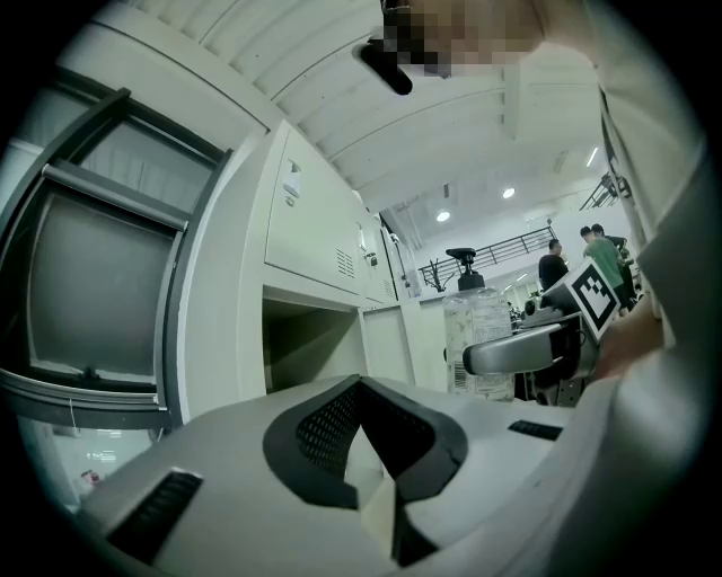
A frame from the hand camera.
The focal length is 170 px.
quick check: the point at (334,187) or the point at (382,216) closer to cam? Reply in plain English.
In the depth comparison of the point at (334,187) and the point at (382,216), the closer one is the point at (334,187).
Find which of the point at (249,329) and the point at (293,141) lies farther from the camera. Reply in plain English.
Between the point at (293,141) and the point at (249,329), the one that lies farther from the camera is the point at (293,141).
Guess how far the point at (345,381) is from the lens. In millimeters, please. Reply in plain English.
From where the picture was taken, the point at (345,381) is about 101 mm away.
